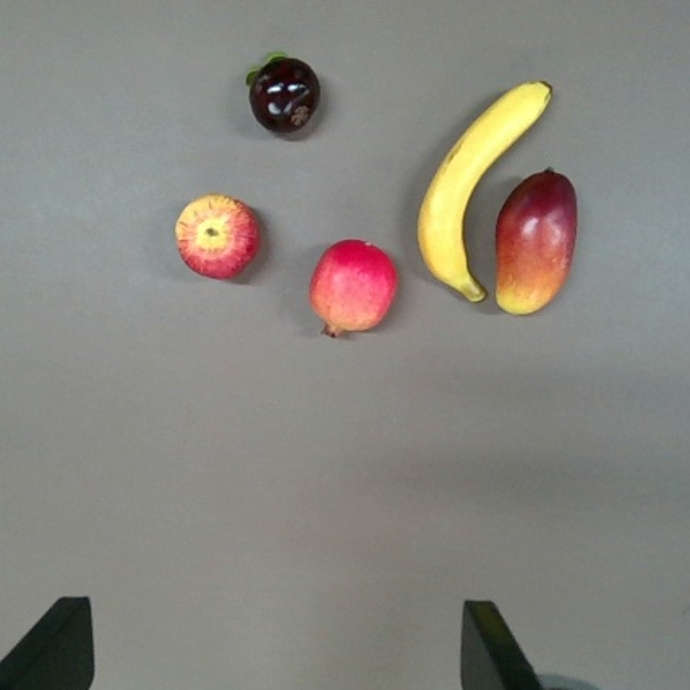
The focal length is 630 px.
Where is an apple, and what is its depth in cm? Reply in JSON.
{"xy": [216, 230], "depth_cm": 52.8}
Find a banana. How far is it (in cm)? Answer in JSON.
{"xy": [517, 109], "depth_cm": 52.1}
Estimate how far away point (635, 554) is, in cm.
62.4
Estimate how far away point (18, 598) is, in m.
0.669
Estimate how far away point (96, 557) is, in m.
0.656
